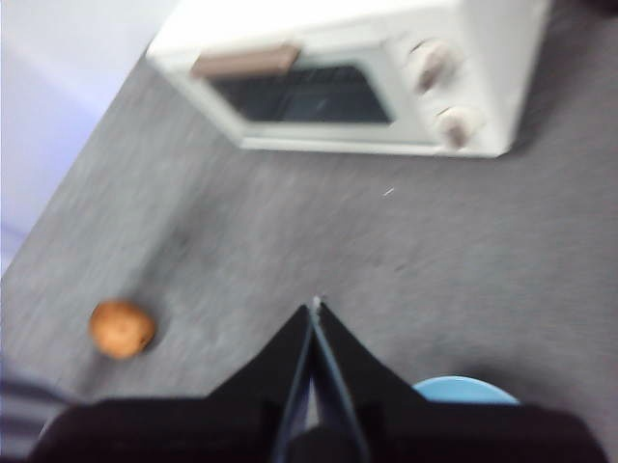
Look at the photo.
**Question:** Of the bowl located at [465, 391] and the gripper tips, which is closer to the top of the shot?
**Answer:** The gripper tips

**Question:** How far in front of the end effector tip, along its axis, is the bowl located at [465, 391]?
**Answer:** Around 14.4 cm

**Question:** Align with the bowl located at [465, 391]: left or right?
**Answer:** Right

